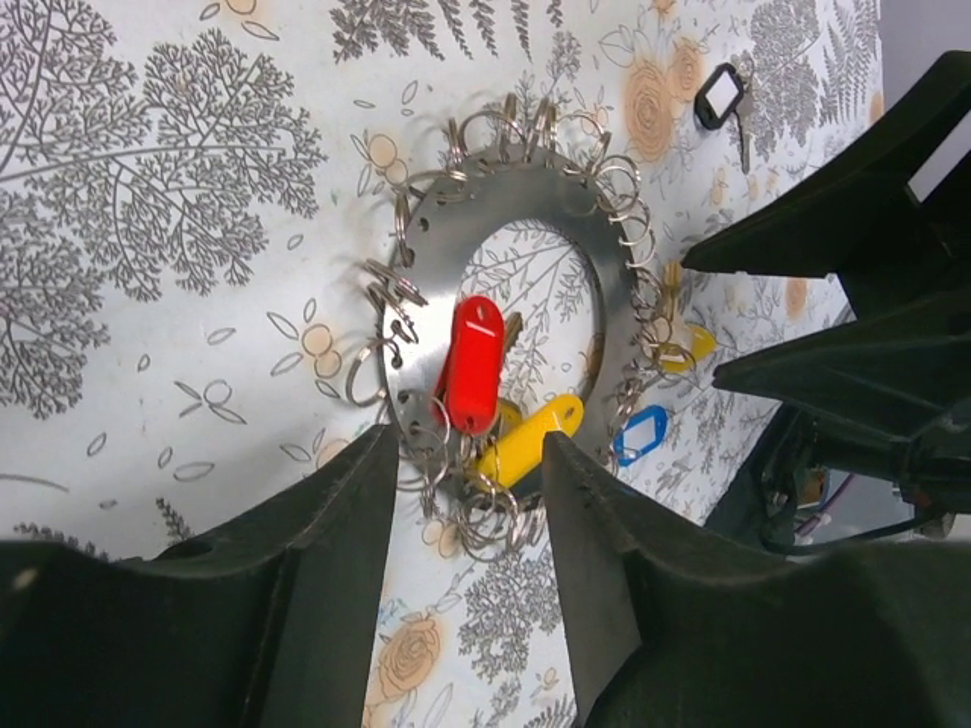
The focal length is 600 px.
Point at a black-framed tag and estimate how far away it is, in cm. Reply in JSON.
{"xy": [719, 97], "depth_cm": 31.0}
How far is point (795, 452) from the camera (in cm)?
43.5
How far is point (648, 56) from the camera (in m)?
0.269
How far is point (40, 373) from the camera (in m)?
0.128
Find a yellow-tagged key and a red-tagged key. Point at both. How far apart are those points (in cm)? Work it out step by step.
Yellow-tagged key: at (513, 455), depth ≈ 21.2 cm
Red-tagged key: at (477, 326), depth ≈ 20.5 cm
Difference across the image ≈ 4.7 cm
Depth difference = 21.2 − 20.5 = 0.7 cm
Distance = √(difference across the image² + depth difference²) = √(4.7² + 0.7²) = 4.8 cm
